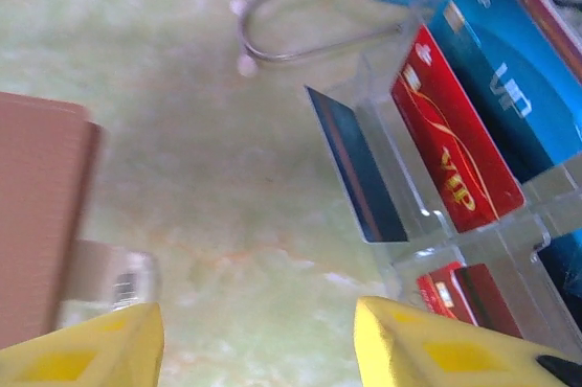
If I wanted my jaws lined up with the red credit card located at (478, 187), how far would I slide sideways? right by 93 mm
How far ahead along the tool axis is the blue credit card located at (359, 175) from the TCP? 117 mm
The blue credit card located at (359, 175) right of the gripper? yes
How far forward, along the gripper's axis, is the red credit card located at (478, 187) from the tips of the jaws? 78 mm
